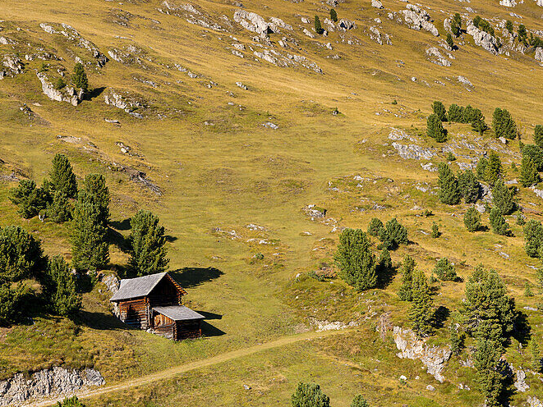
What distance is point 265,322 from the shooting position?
71405 millimetres

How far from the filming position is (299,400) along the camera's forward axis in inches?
1896

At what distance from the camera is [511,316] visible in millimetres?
62171

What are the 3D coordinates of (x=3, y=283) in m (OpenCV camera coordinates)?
(-30.70, 9.21, 57.82)

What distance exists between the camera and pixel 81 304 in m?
66.6

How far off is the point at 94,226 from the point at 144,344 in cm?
1949

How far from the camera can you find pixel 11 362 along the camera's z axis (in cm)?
5107

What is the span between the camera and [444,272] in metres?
77.5

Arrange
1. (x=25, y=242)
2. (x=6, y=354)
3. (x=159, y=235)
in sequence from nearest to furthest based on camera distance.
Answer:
1. (x=6, y=354)
2. (x=25, y=242)
3. (x=159, y=235)

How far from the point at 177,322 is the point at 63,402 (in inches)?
973

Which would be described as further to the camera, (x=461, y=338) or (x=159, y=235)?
(x=159, y=235)

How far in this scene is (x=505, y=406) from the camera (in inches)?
2143

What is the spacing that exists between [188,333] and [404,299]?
29.4 meters

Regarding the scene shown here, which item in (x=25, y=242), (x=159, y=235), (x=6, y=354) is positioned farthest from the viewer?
(x=159, y=235)

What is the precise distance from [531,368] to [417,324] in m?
12.2

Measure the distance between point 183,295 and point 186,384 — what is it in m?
20.3

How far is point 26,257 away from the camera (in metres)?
63.2

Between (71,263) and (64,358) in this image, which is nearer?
(64,358)

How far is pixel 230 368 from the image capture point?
59.5 meters

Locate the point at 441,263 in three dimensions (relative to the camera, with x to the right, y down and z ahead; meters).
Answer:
(25.19, 9.00, 78.49)

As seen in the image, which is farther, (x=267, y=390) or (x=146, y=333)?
(x=146, y=333)

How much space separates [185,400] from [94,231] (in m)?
30.0

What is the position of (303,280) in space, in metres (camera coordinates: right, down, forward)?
(4.82, 11.90, 80.44)
